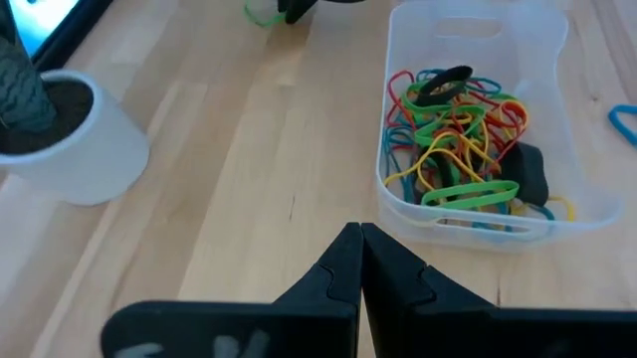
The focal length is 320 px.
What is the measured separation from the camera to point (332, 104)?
1.080 ft

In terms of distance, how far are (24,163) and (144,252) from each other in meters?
0.104

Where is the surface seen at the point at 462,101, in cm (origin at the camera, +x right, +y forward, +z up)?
(12.6, 28.7, 7.2)

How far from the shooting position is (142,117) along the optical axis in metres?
0.337

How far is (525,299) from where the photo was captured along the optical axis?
23.0 cm

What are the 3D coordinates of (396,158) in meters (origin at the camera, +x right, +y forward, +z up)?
(0.068, 0.291, 0.021)

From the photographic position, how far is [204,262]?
0.258m

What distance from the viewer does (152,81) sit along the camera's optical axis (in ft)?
1.190

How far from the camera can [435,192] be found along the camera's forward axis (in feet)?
0.771

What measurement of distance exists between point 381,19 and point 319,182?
0.236m

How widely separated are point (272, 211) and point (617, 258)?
0.883ft

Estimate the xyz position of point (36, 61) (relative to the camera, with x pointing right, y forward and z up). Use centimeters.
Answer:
(-32.0, 35.9, 13.6)

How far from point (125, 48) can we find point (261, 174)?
0.867 ft

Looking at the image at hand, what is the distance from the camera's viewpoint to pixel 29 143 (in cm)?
23.9

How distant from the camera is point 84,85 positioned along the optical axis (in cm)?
26.3

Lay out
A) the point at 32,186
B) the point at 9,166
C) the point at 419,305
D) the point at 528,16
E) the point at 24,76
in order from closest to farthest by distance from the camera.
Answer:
the point at 419,305 → the point at 24,76 → the point at 9,166 → the point at 528,16 → the point at 32,186

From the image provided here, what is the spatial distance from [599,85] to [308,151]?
302mm

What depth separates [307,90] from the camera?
13.43 inches

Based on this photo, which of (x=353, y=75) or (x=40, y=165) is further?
(x=353, y=75)

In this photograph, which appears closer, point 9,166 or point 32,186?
point 9,166

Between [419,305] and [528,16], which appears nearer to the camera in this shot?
[419,305]

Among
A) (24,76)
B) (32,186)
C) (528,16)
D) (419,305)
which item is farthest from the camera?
(32,186)

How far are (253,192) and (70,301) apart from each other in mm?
164
